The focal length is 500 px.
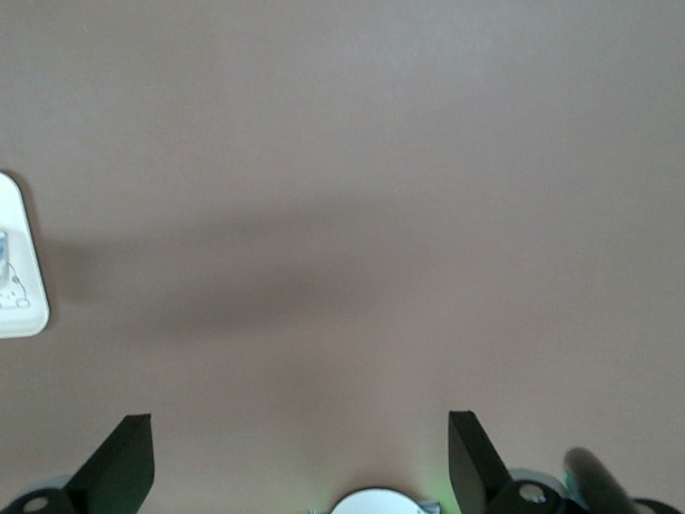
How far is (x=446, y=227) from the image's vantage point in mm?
615

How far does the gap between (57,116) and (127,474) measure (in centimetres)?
59.0

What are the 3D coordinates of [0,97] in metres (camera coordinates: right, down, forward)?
(-0.414, -0.192, 0.588)

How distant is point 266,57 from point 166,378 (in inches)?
17.34

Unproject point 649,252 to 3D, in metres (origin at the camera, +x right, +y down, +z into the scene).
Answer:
(0.375, -0.006, 0.615)

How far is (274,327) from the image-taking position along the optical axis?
2.167ft

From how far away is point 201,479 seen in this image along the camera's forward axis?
28.81 inches

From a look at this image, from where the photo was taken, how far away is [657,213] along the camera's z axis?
601mm

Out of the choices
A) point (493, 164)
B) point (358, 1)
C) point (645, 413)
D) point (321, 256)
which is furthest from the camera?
point (645, 413)

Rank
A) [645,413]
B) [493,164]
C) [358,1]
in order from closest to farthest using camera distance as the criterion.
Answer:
1. [358,1]
2. [493,164]
3. [645,413]

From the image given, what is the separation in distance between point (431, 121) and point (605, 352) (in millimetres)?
374

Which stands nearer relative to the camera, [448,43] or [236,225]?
[448,43]

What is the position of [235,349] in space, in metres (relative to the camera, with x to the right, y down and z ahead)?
(-0.143, 0.123, 0.672)

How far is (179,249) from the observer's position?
2.083 feet

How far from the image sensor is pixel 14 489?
0.750 metres

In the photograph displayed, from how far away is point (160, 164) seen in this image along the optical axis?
1.985 feet

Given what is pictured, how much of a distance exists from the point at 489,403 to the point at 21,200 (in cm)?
66.1

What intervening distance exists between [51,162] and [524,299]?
2.020 ft

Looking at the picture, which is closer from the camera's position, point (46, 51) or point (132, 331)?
point (46, 51)

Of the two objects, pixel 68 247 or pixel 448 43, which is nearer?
pixel 448 43

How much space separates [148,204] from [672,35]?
636 mm

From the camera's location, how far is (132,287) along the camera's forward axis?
25.66 inches

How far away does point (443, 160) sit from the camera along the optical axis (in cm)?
59.2
